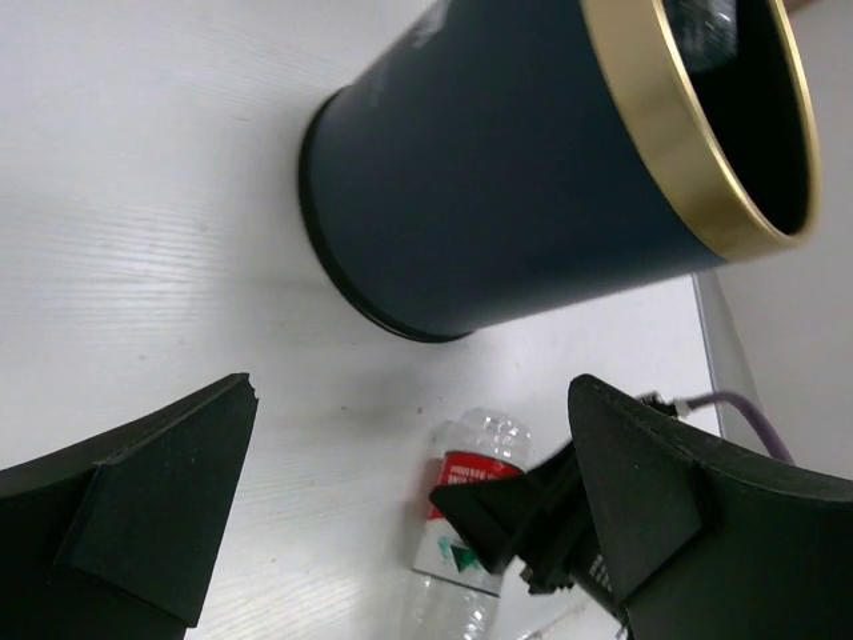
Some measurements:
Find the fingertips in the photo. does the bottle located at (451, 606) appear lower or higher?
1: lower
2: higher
1
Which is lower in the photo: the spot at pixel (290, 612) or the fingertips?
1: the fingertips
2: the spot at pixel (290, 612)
2
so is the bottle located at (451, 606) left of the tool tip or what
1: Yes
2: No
2
